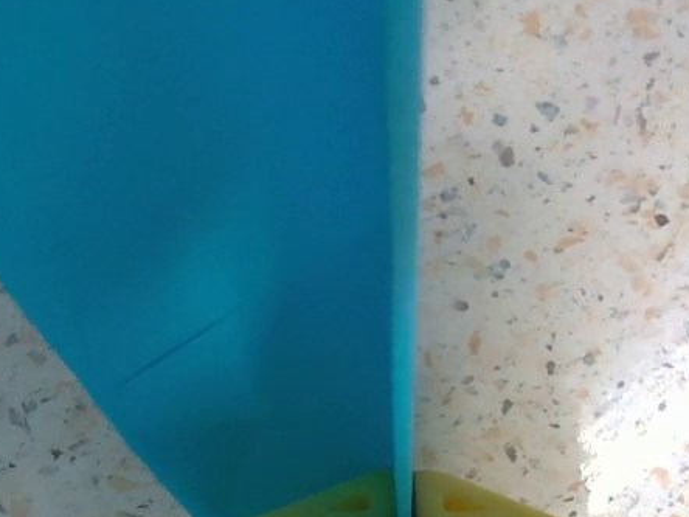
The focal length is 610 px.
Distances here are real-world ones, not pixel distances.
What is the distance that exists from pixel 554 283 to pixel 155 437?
0.07 m

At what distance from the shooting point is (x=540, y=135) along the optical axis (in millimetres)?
96

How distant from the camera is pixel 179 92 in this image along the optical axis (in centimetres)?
10.4

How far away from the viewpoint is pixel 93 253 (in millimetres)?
109

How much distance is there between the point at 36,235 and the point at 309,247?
4.8cm

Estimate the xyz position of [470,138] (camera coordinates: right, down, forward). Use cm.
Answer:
(2.1, -1.9, 9.8)

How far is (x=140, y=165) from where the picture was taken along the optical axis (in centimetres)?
10.6

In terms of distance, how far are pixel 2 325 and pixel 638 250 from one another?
0.364ft

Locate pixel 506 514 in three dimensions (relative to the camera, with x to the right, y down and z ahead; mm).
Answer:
(20, 31, 71)

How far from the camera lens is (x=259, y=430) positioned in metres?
0.11

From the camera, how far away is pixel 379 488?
80 mm

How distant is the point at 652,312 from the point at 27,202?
0.355ft

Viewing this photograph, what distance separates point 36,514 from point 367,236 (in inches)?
3.15

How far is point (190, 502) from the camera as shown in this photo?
110 millimetres

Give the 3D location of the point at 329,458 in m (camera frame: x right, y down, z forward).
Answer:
(-0.003, 0.036, 0.107)

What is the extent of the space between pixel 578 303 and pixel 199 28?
7.7cm

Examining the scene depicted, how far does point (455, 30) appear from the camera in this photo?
0.317 ft

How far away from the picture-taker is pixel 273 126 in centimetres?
10.2
